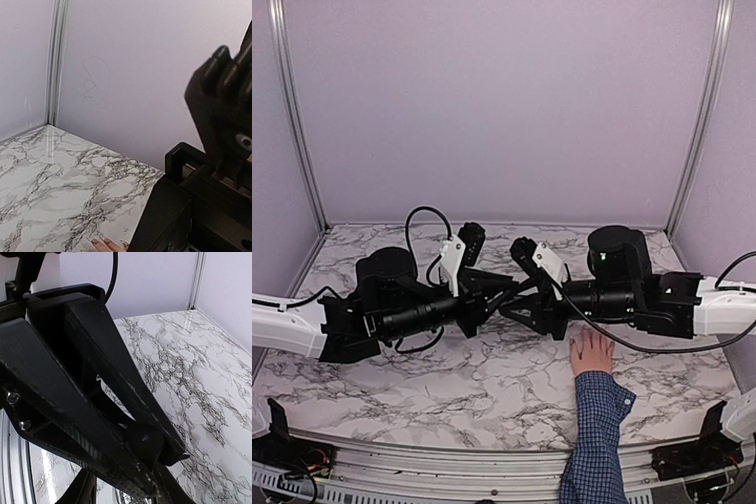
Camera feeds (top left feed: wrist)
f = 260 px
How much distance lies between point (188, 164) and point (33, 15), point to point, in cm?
~71.2 cm
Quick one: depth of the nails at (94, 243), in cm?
~39.6 cm
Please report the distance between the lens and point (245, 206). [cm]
~10.4 cm
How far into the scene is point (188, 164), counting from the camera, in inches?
~5.4 in
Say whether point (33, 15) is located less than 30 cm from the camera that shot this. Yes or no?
no
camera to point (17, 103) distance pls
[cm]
~73.5 cm
